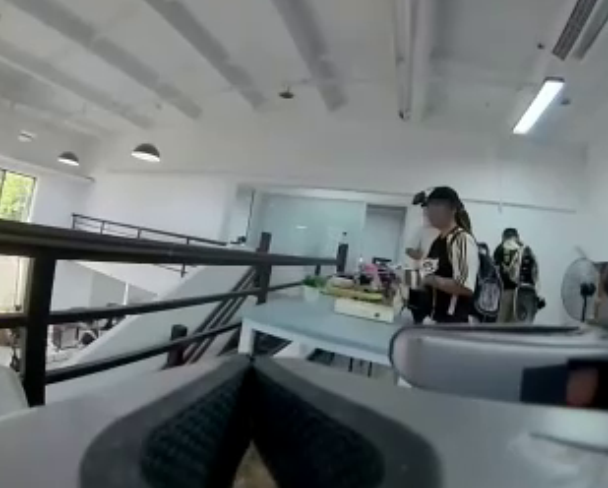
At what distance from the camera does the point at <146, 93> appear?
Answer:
~456 cm
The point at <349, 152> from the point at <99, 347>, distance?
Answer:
~472 cm
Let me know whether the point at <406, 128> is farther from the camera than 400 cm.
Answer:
Yes
